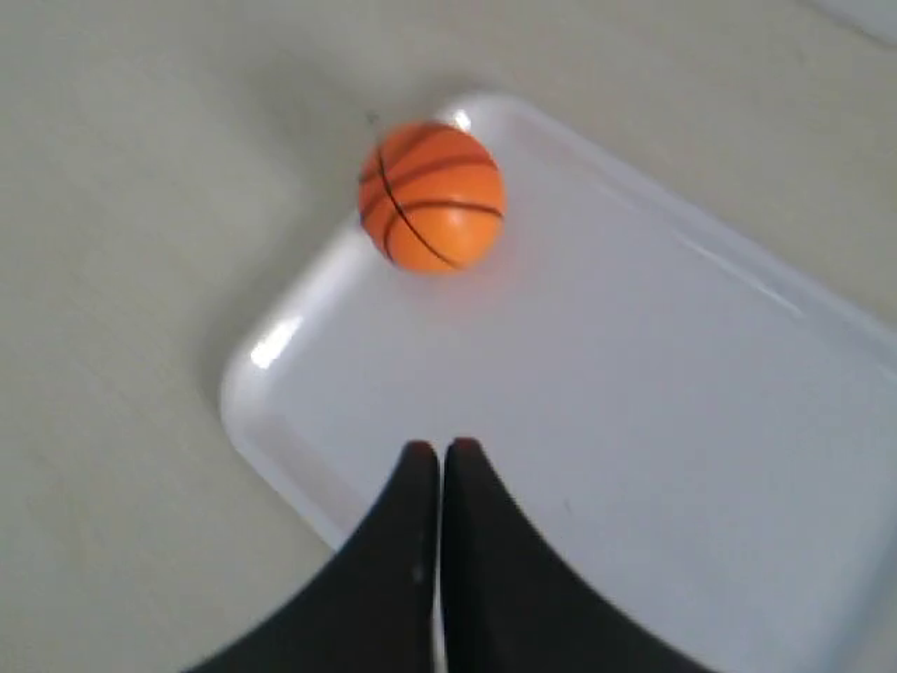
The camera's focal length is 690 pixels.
### Which way should the tray at (631, 365) slide to reach the nearer side edge of the photo, left or right?
Right

### Someone sees this photo directly on a screen. Which half, left or right, should they look at to find the part of the tray at (631, 365)?
Right

